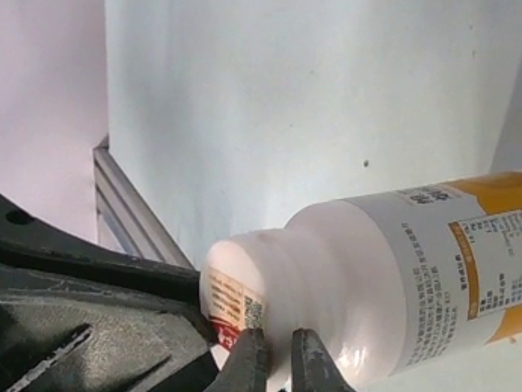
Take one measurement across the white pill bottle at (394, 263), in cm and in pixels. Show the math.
Real span ≈ 4.4 cm
Endpoints: (372, 195), (426, 359)
Span in the image = sqrt((426 - 372)^2 + (359 - 195)^2) = 173 px
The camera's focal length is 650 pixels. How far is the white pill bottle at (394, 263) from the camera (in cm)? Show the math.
Distance = focal length * real span / span in the image = 650 * 4.4 / 173 = 16.5 cm
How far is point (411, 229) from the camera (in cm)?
16.1
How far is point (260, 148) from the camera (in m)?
0.360
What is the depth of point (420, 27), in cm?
23.4
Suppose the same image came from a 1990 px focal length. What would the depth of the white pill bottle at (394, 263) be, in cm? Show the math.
Distance = focal length * real span / span in the image = 1990 * 4.4 / 173 = 50.6 cm
